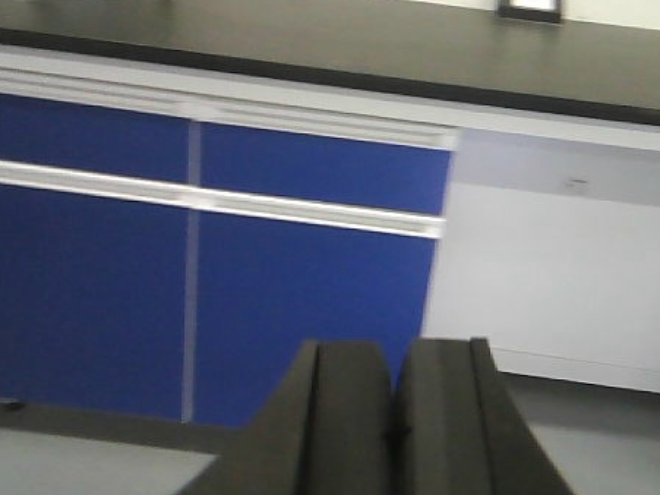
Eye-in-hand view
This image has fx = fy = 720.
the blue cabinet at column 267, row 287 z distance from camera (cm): 118.6
